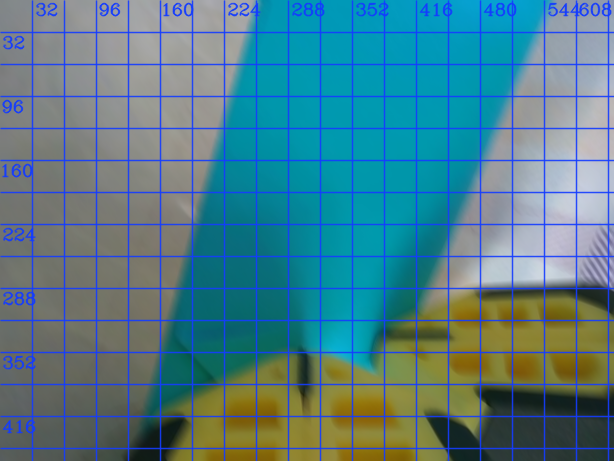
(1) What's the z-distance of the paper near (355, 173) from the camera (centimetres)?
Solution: 8.3
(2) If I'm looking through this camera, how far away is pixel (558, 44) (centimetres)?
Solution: 13.7
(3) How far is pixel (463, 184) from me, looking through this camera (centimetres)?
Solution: 12.5
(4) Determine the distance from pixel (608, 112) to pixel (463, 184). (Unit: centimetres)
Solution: 20.0
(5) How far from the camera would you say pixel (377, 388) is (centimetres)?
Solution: 7.1
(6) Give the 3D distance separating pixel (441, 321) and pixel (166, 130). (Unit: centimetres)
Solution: 10.2
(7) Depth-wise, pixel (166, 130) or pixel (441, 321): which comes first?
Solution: pixel (166, 130)
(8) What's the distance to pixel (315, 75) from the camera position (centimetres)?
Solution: 6.5
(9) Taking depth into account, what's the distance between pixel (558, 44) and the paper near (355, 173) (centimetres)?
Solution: 11.4
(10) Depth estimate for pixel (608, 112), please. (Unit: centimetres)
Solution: 24.4
